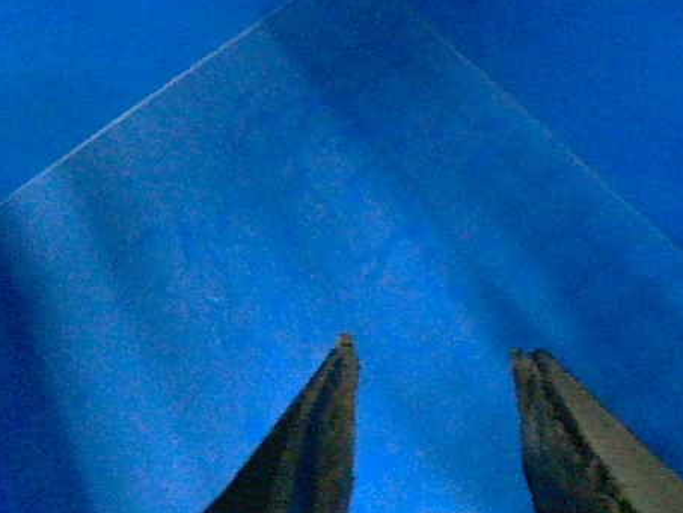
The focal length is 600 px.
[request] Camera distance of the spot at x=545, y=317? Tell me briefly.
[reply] Somewhere near 10.2 inches.
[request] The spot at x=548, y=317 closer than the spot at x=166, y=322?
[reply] yes
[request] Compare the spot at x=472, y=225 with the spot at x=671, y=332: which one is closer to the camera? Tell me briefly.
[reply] The spot at x=671, y=332 is in front.
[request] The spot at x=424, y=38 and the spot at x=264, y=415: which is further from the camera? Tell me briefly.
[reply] The more distant is the spot at x=424, y=38.
